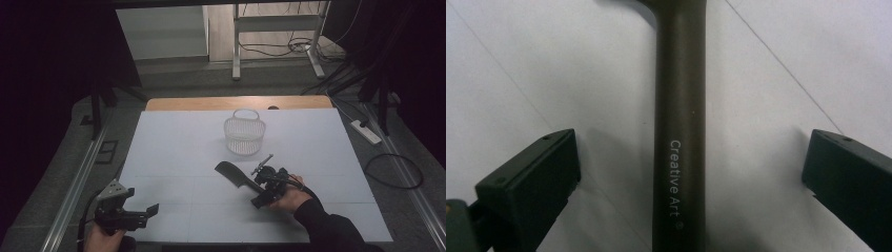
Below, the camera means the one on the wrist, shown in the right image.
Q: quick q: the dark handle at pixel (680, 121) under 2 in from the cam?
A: Nope
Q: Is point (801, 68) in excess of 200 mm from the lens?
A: Nope
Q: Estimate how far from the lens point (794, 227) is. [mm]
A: About 94 mm
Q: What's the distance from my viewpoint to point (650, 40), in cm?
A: About 9.7 cm
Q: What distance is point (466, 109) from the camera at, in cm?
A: About 9.7 cm
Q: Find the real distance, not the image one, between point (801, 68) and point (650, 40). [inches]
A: About 2.6 in
